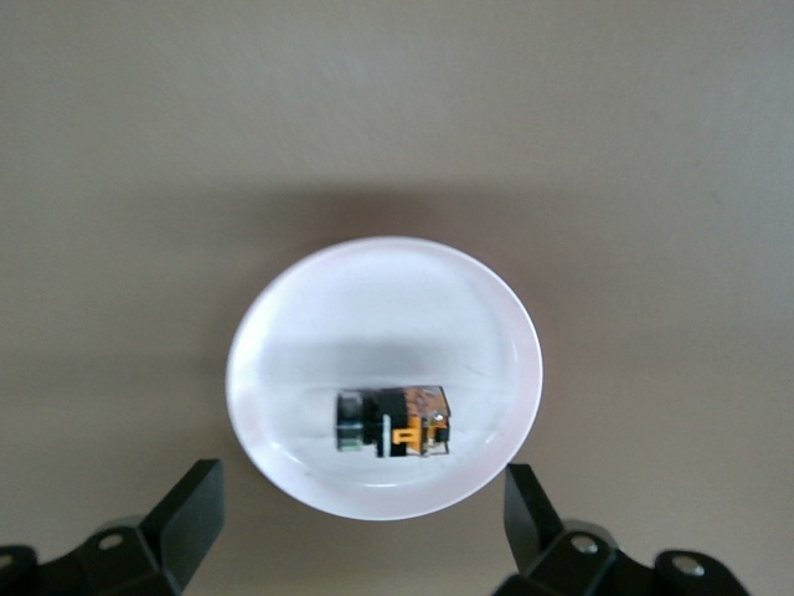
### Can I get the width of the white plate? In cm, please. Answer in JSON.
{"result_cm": 18.5}

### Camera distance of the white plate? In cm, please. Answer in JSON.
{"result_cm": 28.1}

